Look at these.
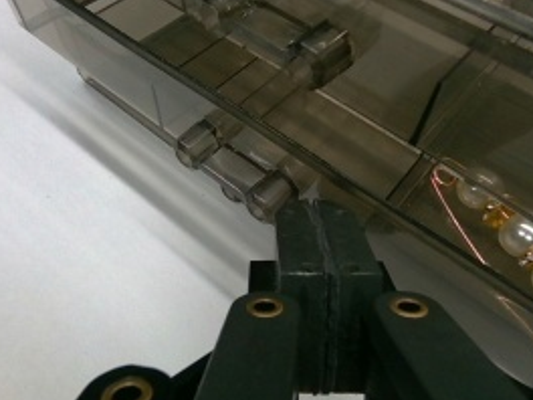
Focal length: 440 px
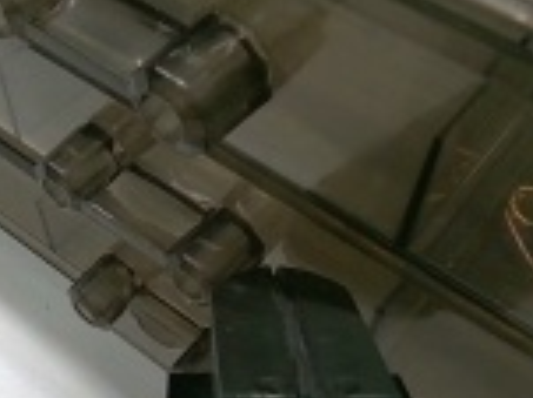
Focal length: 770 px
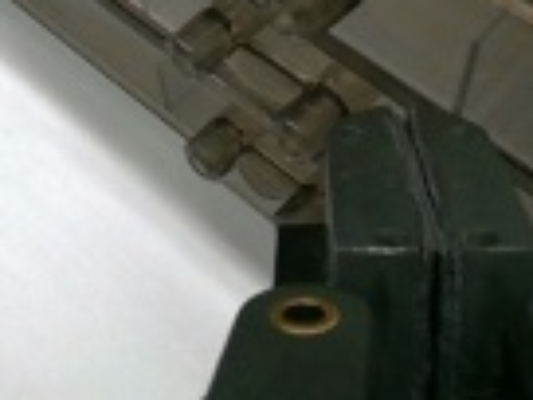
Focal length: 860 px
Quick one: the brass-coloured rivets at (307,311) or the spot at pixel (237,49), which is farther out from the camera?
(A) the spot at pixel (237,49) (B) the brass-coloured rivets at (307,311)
(A)

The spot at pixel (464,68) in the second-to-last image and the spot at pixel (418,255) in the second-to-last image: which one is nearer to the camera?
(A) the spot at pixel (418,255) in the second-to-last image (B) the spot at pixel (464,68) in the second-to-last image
(B)

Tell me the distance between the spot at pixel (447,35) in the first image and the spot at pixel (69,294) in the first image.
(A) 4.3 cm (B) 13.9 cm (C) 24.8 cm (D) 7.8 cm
(B)

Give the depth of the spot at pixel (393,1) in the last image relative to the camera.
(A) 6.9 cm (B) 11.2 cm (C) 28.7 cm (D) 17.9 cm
(B)

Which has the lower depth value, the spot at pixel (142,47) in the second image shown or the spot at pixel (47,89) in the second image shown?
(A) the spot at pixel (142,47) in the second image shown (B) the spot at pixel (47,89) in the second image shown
(A)

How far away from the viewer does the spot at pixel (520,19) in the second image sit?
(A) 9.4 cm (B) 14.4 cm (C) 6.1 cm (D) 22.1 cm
(C)

